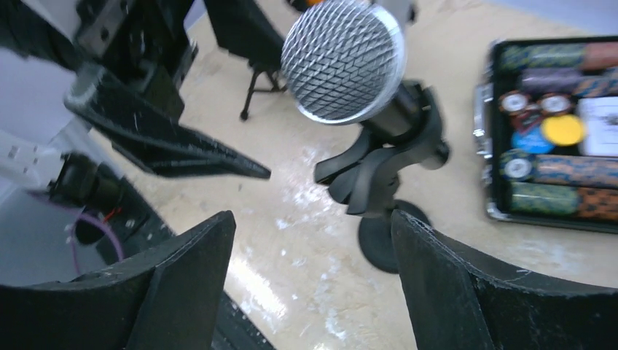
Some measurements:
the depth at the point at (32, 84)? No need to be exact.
669 millimetres

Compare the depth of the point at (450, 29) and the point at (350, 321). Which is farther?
the point at (450, 29)

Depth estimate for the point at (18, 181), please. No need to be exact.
468 millimetres

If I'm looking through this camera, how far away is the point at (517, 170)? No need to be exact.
434 millimetres

